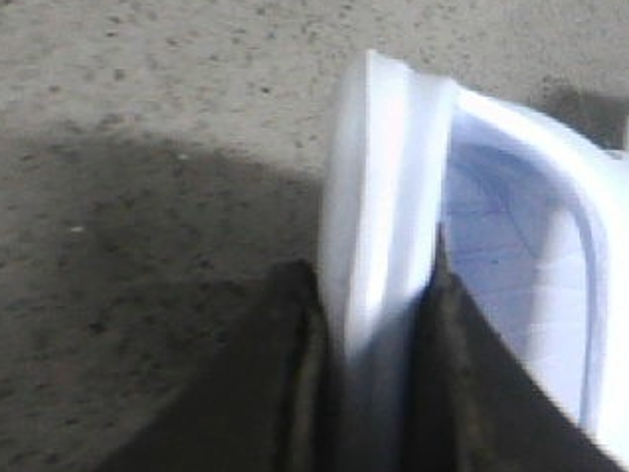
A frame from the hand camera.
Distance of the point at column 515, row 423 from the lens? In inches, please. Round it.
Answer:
3 inches
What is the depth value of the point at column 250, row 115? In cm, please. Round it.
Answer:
26 centimetres
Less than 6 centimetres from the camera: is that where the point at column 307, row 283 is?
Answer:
no
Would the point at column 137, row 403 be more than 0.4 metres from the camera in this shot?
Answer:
no
